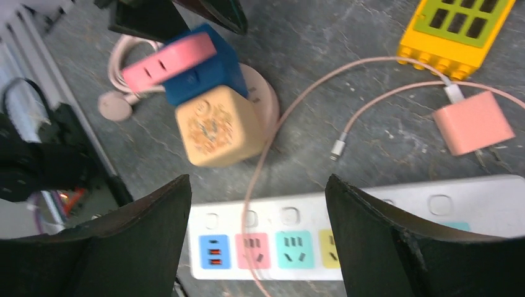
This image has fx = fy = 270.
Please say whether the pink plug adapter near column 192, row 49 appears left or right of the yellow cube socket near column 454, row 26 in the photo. left
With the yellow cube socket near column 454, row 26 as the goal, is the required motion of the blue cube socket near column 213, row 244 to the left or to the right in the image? right
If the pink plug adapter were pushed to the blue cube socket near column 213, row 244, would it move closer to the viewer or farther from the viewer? farther
